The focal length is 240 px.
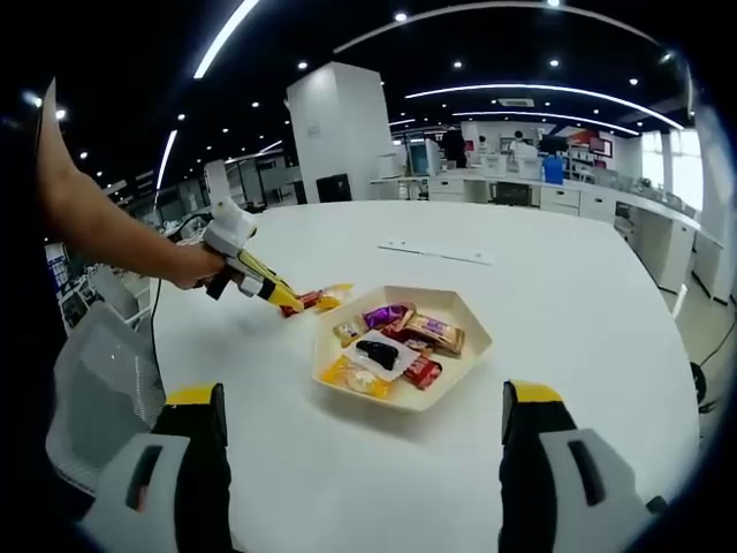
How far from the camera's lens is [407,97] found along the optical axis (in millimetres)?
4218

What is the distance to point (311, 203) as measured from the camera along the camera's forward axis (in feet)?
11.446

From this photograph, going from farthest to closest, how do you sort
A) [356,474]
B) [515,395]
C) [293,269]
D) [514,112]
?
[514,112] → [293,269] → [356,474] → [515,395]

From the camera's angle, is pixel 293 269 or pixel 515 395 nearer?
pixel 515 395

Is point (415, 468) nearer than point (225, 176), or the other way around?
point (415, 468)

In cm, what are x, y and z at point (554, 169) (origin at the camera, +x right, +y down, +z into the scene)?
(175.9, -101.7, 155.3)

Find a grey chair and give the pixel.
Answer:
(104, 381)

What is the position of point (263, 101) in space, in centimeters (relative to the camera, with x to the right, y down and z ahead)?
(-189.3, -333.9, 335.5)

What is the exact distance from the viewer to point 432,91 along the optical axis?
3.793 metres

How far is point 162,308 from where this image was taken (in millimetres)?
525

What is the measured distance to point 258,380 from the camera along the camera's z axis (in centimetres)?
27.6

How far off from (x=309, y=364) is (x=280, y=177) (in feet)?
19.837

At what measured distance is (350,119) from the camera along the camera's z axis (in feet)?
8.744

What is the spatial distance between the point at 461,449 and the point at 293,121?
403.4cm

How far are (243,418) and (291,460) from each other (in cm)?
8.5

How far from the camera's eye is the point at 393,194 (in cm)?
341.6

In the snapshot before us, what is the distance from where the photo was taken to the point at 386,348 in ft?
0.855

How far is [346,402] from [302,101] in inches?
150.96
